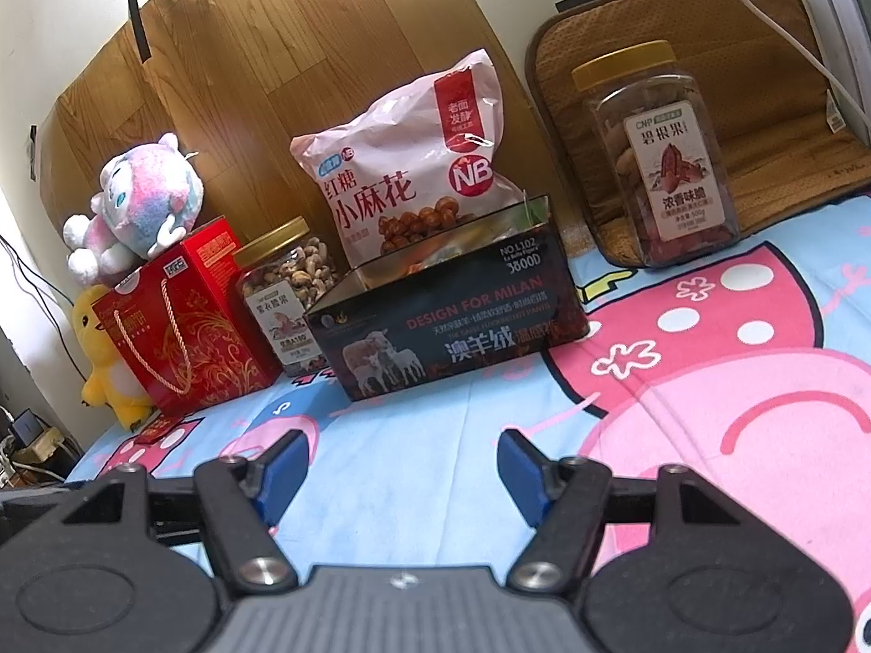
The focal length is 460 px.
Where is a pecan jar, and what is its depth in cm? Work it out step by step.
Position in the image: (286, 265)
Edges: (258, 322), (338, 273)
Size in pixels = √((338 − 258)² + (322 − 273)²) = 94 px
Physical size ≈ 10.3 cm
Distance = focal length × physical size / size in pixels = 460 × 10.3 / 94 = 50.4 cm
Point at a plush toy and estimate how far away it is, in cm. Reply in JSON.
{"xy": [151, 189], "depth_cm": 46.6}
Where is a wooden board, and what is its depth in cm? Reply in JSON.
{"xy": [279, 32], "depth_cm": 44.2}
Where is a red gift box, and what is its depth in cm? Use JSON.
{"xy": [193, 346], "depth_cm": 51.4}
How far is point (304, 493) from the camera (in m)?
0.29
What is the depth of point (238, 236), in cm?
57.9
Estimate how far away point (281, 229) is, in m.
0.46
